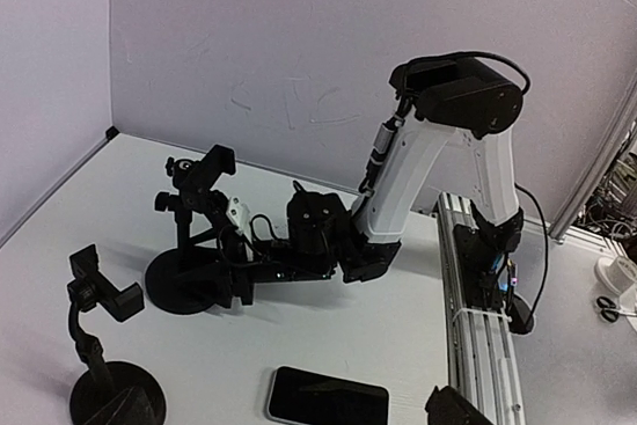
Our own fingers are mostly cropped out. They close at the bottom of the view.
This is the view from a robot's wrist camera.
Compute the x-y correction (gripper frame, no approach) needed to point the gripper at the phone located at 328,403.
To center the phone located at 328,403 on the tool axis, the gripper moves 1.9 in to the right and 12.0 in down.
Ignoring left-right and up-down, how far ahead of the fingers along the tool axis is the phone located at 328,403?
Depth-wise, along the approach, the phone located at 328,403 lies in front of the fingers by 9.1 in.
